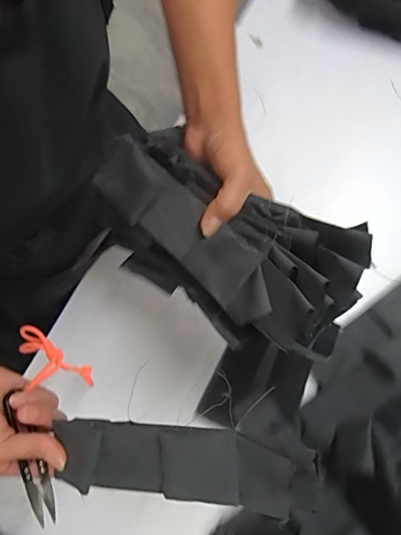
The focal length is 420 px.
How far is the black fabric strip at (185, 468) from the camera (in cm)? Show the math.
Edge pixels: (64, 449), (315, 480)
Actual size ≈ 17.3 cm
Size in the image = √((315 - 64)² + (480 - 449)²) = 253 px
Distance from the camera = focal length × actual size / size in the image = 420 × 17.3 / 253 = 28.7 cm
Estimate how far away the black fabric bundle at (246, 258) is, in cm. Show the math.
Edge pixels: (96, 177), (351, 308)
Actual size ≈ 22.8 cm
Size in the image = √((351 - 96)² + (308 - 177)²) = 287 px
Distance from the camera = focal length × actual size / size in the image = 420 × 22.8 / 287 = 33.4 cm
